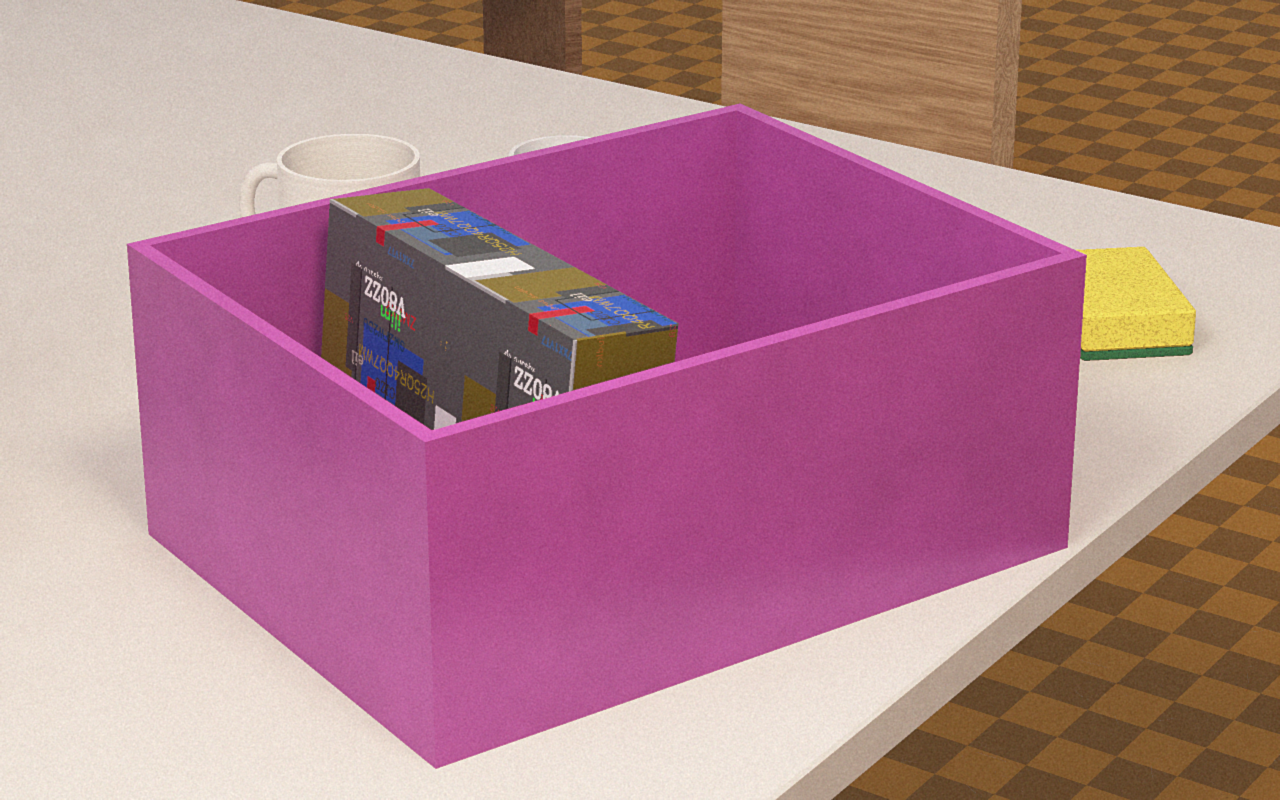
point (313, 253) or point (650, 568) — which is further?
point (313, 253)

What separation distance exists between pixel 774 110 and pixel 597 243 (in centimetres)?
215.7

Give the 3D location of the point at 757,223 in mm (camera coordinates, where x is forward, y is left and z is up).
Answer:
(1773, -70, 105)

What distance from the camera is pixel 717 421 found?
143.9cm

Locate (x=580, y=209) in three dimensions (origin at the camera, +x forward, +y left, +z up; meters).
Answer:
(1.720, 0.034, 0.109)

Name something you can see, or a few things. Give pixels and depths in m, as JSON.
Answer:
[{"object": "sponge", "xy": [1133, 308], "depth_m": 1.848}]

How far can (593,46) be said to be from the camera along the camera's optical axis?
4625mm

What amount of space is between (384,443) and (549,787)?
0.586 feet

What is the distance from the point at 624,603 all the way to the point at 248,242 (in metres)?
0.31

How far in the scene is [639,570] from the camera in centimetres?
144.3

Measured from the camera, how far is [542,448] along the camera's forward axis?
1382mm

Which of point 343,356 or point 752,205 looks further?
point 752,205

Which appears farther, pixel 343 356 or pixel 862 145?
pixel 862 145

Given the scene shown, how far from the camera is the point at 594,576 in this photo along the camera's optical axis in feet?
4.68

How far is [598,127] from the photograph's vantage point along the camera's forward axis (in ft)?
7.40

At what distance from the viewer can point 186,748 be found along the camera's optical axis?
1.43 m

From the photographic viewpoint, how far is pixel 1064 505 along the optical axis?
1606mm

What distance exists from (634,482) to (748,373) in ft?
0.26
